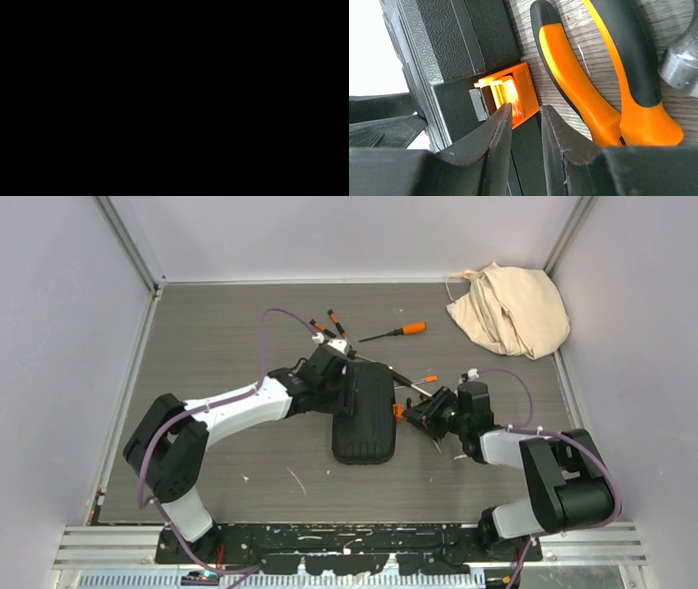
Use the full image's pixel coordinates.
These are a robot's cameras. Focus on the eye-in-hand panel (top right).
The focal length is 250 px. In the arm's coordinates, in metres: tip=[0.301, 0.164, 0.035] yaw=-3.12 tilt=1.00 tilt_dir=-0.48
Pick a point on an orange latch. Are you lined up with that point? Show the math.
Orange latch: pixel (511, 91)
Going straight down, the gripper lands at: (557, 95)
Error right in the picture ≈ -0.013 m
Error up in the picture ≈ 0.007 m
Picture right, in the arm's axes = (cos(yaw), sin(yaw)) = (cos(-3.12), sin(-3.12)) = (-1.000, -0.022)
Picture up, in the arm's axes = (-sin(yaw), cos(yaw)) = (0.022, -1.000)
Move = error right * picture right + error up * picture up = -0.013 * (-1.000, -0.022) + 0.007 * (0.022, -1.000) = (0.013, -0.007) m
Goal = tip + move = (0.301, 0.164) + (0.013, -0.007) = (0.314, 0.157) m
Length of the move = sqrt(0.013^2 + (-0.007)^2) = 0.015 m
Lined up (within 0.02 m)? 0.015 < 0.02, so yes
